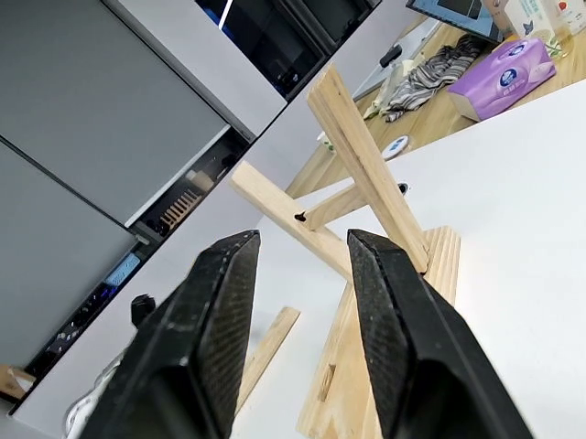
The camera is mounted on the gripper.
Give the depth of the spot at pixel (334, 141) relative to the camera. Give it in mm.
approx. 224 millimetres
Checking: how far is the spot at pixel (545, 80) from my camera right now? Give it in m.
approx. 0.420 metres
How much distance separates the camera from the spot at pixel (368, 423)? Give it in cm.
approx. 22.7 centimetres
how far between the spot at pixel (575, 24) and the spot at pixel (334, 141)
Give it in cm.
approx. 55.2 centimetres
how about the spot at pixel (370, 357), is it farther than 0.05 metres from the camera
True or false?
true
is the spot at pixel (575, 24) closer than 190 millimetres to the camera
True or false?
false
